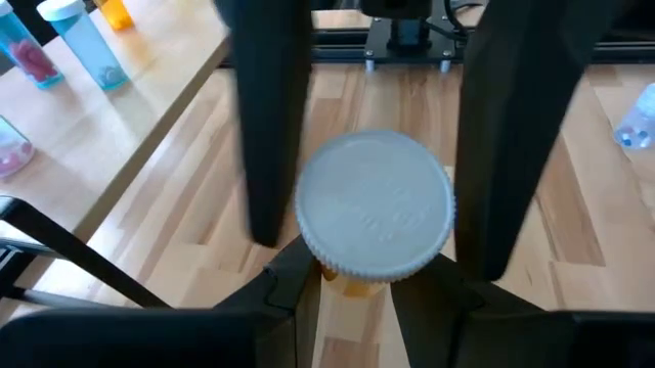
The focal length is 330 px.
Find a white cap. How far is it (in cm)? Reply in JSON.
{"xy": [376, 199], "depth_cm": 6.6}
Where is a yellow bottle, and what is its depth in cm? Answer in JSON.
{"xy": [124, 19], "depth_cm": 32.7}
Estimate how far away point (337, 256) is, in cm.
6.2
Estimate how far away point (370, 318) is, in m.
0.27
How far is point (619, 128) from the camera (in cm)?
35.0
